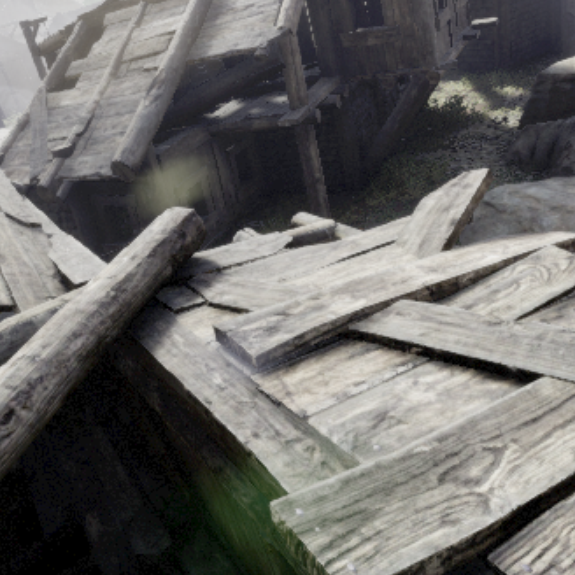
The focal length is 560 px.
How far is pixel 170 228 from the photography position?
15.0 ft

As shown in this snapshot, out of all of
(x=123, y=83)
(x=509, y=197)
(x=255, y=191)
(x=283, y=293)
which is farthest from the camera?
(x=255, y=191)

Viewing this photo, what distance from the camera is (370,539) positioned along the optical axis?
6.96 ft

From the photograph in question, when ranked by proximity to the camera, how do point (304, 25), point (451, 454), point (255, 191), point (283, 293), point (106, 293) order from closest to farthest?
1. point (451, 454)
2. point (106, 293)
3. point (283, 293)
4. point (255, 191)
5. point (304, 25)

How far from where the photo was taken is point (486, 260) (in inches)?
179

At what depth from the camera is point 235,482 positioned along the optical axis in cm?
338

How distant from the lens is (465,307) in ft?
13.1

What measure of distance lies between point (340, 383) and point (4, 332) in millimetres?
2694

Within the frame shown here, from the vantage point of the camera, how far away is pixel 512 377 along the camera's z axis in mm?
3271

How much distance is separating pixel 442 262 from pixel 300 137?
841cm

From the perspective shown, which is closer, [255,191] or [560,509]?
[560,509]

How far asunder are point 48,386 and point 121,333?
2.56 ft

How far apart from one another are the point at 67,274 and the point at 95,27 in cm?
1331

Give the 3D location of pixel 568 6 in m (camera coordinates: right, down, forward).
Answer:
(8.98, -9.24, 19.54)

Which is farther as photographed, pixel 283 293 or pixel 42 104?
pixel 42 104

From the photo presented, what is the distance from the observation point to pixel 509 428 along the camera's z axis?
9.06 feet

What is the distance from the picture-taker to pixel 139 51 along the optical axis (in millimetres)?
12964

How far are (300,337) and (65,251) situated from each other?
345 cm

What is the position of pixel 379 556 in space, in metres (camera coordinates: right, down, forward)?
(0.30, 0.92, 2.05)

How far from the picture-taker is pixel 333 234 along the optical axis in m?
5.90

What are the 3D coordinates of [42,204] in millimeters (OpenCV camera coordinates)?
(-6028, -2054, 12932)

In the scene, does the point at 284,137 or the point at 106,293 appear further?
the point at 284,137

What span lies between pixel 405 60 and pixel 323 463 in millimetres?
12140
